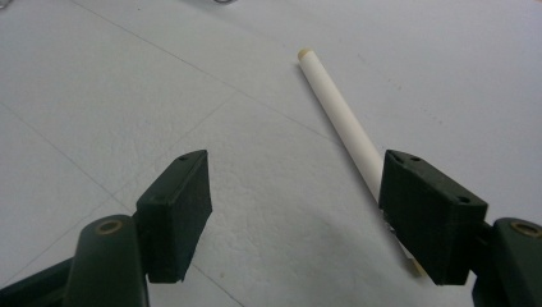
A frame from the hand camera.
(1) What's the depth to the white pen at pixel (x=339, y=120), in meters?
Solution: around 0.156 m
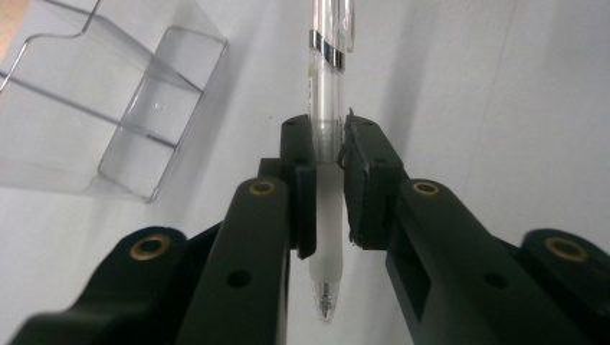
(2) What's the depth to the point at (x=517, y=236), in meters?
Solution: around 0.150 m
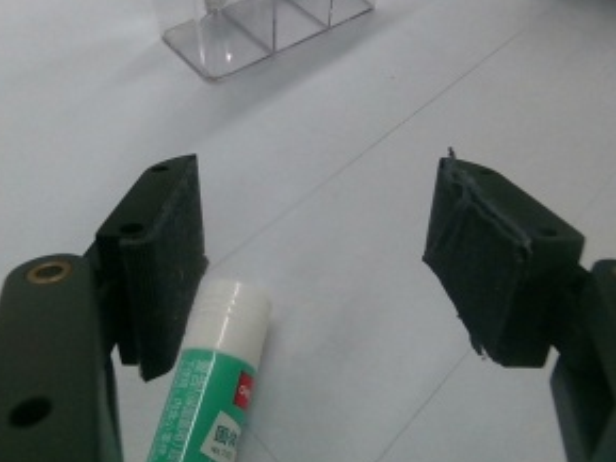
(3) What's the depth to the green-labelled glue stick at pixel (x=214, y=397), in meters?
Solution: around 0.134 m
